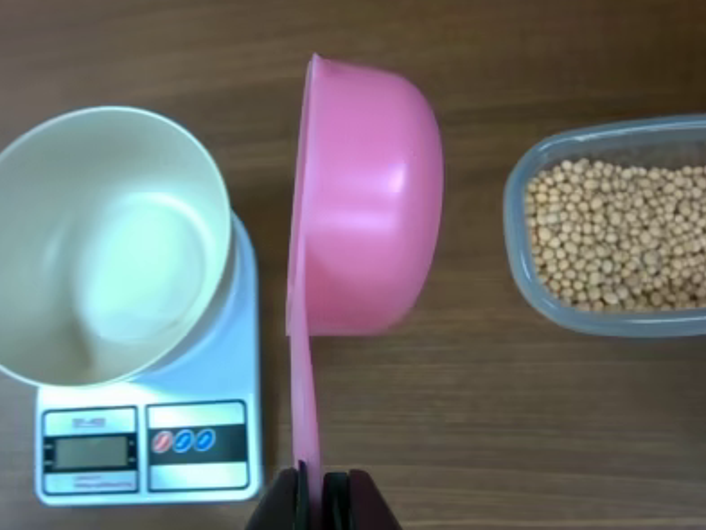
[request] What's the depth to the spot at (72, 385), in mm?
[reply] The spot at (72, 385) is at a depth of 297 mm.
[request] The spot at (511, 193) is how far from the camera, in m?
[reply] Measured from the camera, the spot at (511, 193) is 0.337 m away.
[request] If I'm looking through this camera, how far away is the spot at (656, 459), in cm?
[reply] The range from the camera to the spot at (656, 459) is 35.2 cm.
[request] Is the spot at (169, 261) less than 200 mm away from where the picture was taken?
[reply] No.
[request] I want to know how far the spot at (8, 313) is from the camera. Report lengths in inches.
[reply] The spot at (8, 313) appears at a camera distance of 13.4 in.
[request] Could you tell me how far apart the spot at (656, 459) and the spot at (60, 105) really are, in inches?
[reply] In the real scene, the spot at (656, 459) and the spot at (60, 105) are separated by 20.0 in, point to point.
